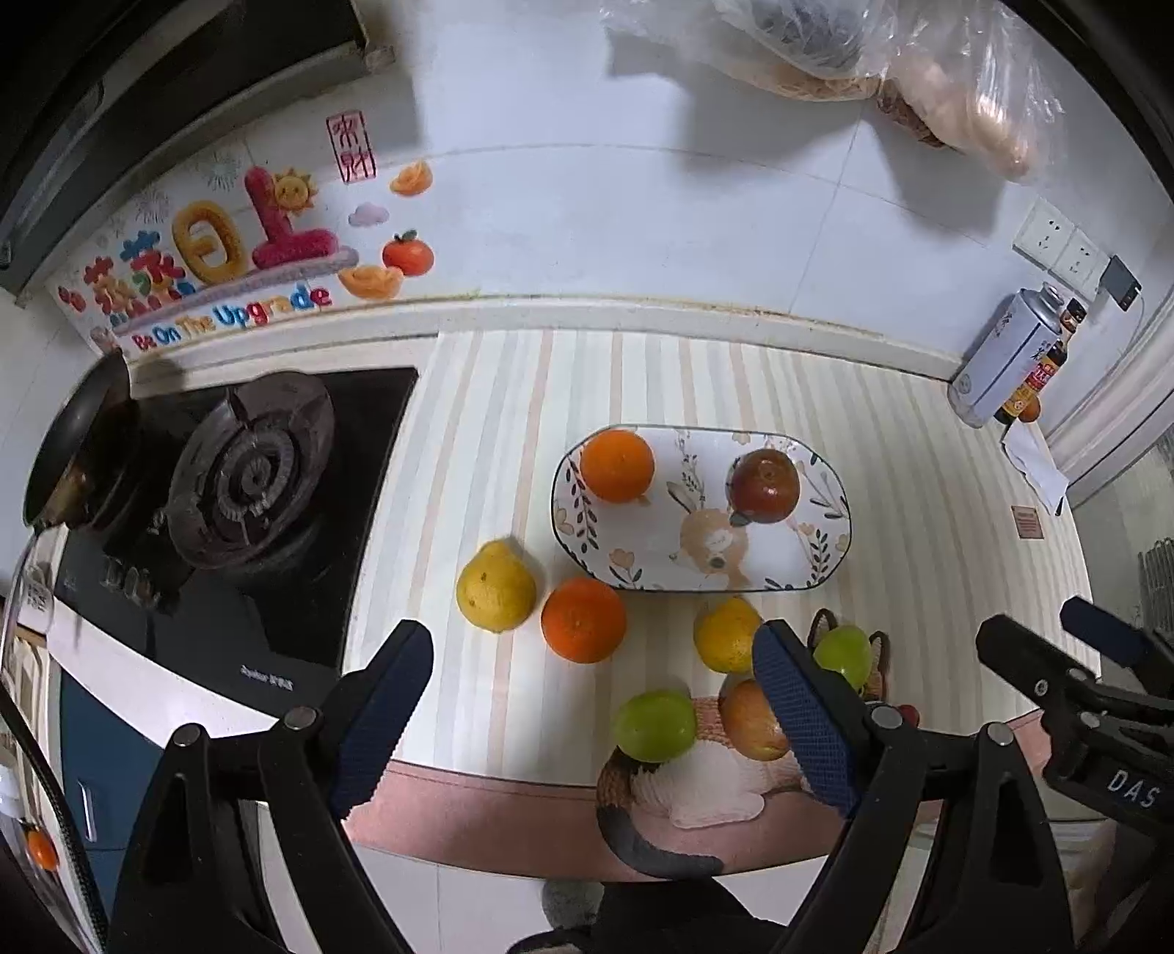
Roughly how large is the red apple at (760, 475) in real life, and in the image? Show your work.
Physical span: about 6.4 cm
Endpoints: (757, 449), (768, 524)
Span in the image = sqrt((768 - 757)^2 + (524 - 449)^2) = 76 px
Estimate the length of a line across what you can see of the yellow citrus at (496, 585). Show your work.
Physical span: about 6.1 cm
Endpoints: (470, 559), (528, 617)
Span in the image = sqrt((528 - 470)^2 + (617 - 559)^2) = 82 px
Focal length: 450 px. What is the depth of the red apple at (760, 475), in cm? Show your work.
Distance from the camera = focal length * physical span / span in the image = 450 * 6.4 / 76 = 37.9 cm
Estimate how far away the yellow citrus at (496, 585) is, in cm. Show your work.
Distance from the camera = focal length * physical span / span in the image = 450 * 6.1 / 82 = 33.5 cm
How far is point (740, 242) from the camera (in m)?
0.395
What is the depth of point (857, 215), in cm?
33.3
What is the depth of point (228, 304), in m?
0.438
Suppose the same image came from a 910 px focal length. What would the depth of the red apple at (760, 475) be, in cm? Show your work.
Distance from the camera = focal length * physical span / span in the image = 910 * 6.4 / 76 = 76.6 cm
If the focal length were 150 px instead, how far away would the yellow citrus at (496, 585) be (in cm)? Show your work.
Distance from the camera = focal length * physical span / span in the image = 150 * 6.1 / 82 = 11.2 cm
